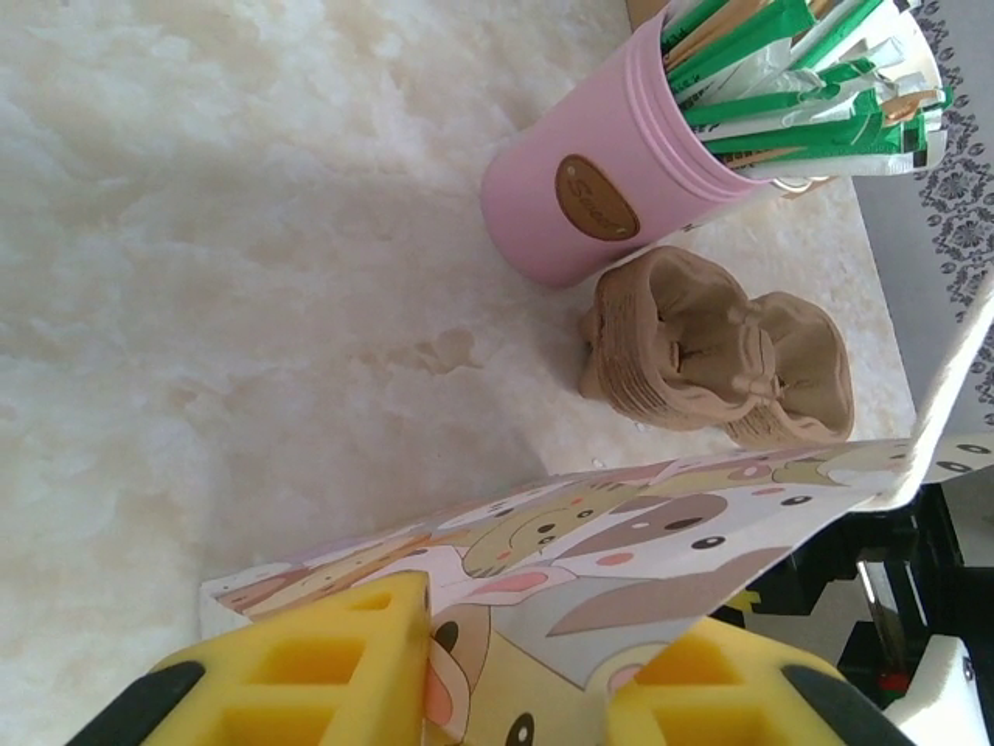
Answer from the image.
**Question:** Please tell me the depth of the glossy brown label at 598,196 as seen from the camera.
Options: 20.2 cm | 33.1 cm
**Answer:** 33.1 cm

